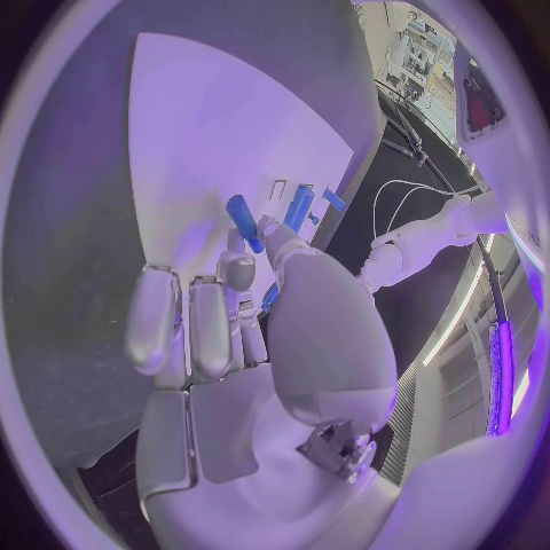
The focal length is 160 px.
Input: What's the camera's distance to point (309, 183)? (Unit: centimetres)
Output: 21.2 cm.
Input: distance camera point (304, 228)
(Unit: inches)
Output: 11.7 in.
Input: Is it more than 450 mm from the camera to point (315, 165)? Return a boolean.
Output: False
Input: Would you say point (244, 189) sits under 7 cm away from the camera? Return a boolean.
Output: False
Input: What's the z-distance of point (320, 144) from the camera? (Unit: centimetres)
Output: 17.4 cm.
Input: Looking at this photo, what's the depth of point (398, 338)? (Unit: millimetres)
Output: 860 mm.
